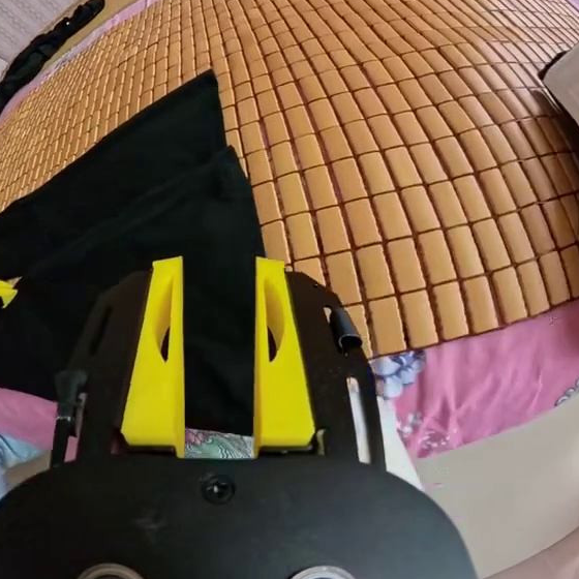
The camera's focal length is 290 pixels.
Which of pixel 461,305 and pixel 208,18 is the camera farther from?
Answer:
Pixel 208,18.
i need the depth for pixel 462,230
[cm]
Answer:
18.4 centimetres.
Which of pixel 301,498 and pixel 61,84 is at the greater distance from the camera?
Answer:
Pixel 61,84.
